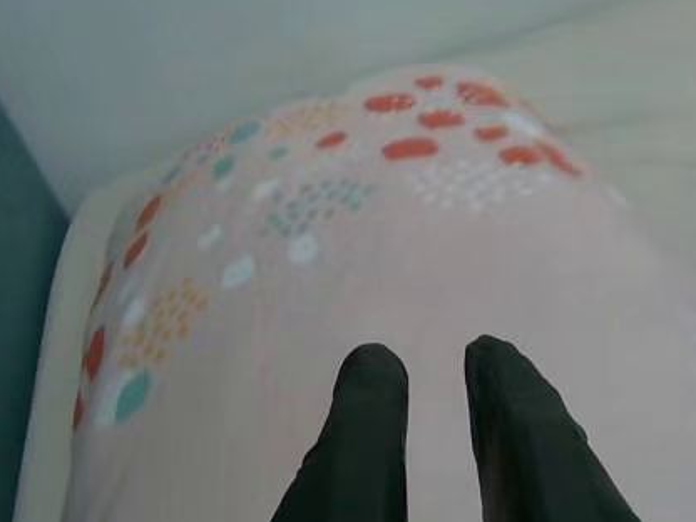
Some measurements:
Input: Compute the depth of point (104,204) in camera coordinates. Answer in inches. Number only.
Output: 32
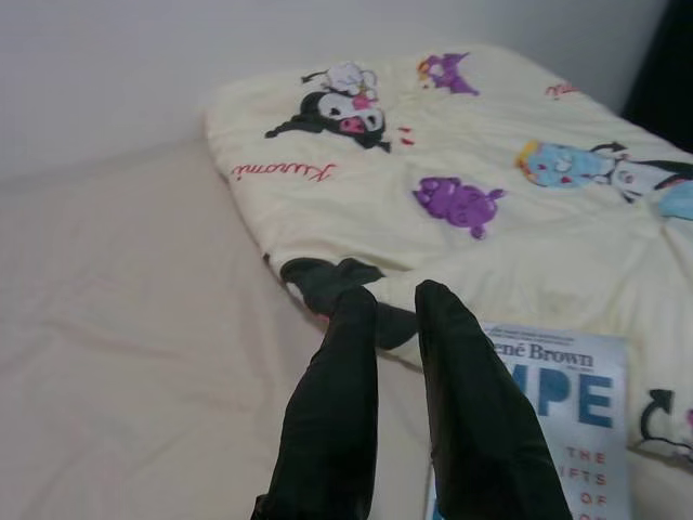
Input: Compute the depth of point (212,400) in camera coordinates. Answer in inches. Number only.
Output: 17
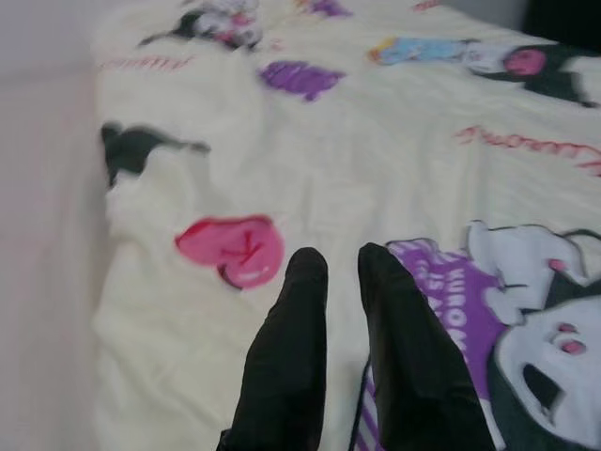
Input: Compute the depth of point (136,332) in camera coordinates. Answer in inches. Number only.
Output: 8
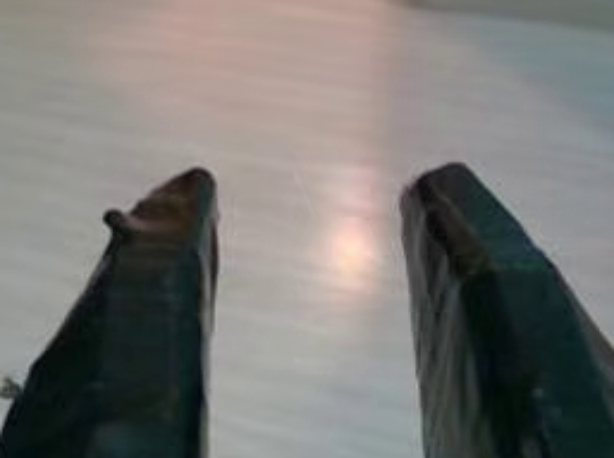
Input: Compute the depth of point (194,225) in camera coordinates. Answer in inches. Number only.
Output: 3
